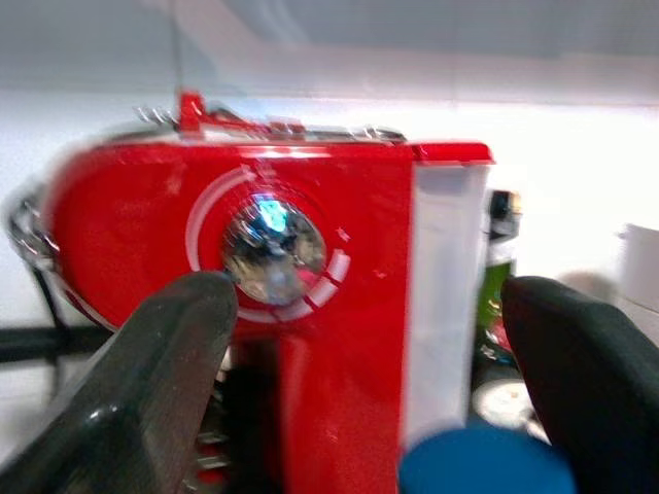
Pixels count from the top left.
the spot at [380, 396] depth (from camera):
24 centimeters
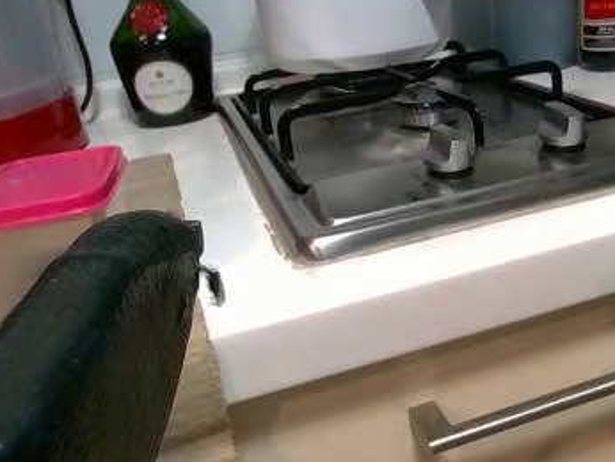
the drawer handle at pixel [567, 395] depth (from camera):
39 centimeters
